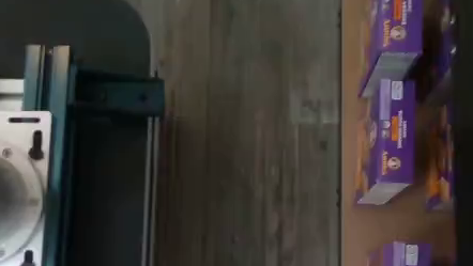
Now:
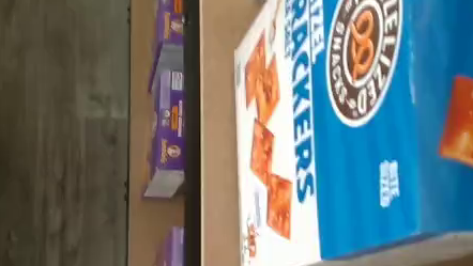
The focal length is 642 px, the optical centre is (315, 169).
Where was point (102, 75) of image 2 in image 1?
[313, 81]
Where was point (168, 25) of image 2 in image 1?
[387, 32]
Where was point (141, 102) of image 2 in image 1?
[352, 108]
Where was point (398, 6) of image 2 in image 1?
out of view
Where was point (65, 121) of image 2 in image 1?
[280, 127]
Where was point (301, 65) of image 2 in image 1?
out of view
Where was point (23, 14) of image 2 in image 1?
[241, 25]
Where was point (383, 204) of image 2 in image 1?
out of view
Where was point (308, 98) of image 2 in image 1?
out of view
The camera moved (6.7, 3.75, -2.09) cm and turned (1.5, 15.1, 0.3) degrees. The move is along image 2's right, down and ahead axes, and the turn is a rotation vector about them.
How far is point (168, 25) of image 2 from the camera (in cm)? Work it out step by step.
Match in image 1: (387, 32)
Lens distortion: small
Corrected for the turn = (387, 32) rotated by (-1.5, -15.1, -0.3) degrees = (216, 49)
Shift in x = 216 − 168 = 48 px
Pixels from centre = 216 − 315 = -99 px
Depth = (focal length × move right − pixels from centre × move ahead) / shift = (642 × 6.7 − (-99) × (-2.09)) / 48 = (4301.4 − 206.91) / 48 = 4094.49 / 48 = 85.3 cm
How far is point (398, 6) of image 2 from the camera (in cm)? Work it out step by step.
Match in image 1: out of view, so can't triangulate
Depth by eye ≈ 19.5 cm
